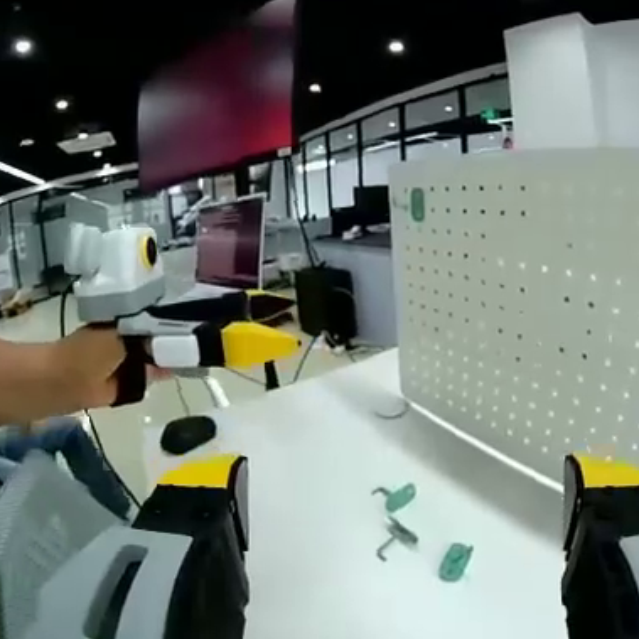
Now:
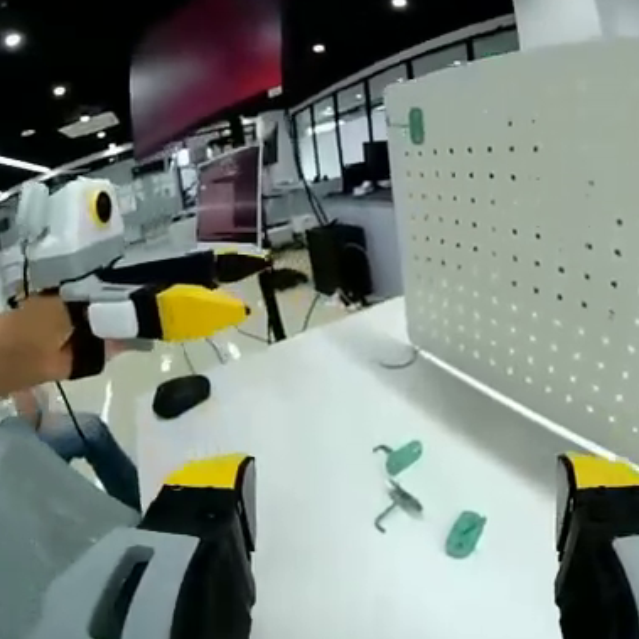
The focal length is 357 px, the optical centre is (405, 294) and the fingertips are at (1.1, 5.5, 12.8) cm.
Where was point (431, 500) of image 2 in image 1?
[425, 533]
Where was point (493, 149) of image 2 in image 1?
[486, 232]
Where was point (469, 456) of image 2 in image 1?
[458, 497]
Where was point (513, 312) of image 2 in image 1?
[497, 375]
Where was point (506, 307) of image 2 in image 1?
[492, 369]
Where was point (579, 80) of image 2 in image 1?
[567, 180]
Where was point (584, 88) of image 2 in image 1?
[572, 189]
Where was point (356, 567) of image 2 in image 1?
[356, 592]
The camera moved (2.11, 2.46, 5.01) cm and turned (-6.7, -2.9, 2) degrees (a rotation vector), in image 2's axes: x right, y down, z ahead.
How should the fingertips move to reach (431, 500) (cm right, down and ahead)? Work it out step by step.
Same point in image 1: (425, 533)
Lens distortion: too large to triangulate
Depth ~ 28.2 cm
Right of the camera ~ 2.3 cm
Down from the camera ~ 18.6 cm
From the fingertips = (right, down, depth) - fingertips = (2.3, 18.6, 28.2) - (1.1, 5.5, 12.8) = (1.2, 13.1, 15.4) cm
Would closing now pinch that exact spot? no
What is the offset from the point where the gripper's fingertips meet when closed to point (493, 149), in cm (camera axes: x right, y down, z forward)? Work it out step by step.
Same point in image 1: (486, 232)
Lens distortion: too large to triangulate
Depth ~ 30.5 cm
Right of the camera ~ 8.2 cm
Down from the camera ~ -13.5 cm
From the fingertips = (right, down, depth) - fingertips = (8.2, -13.5, 30.5) - (1.1, 5.5, 12.8) = (7.1, -19.0, 17.7) cm
Would closing now pinch that exact spot? no
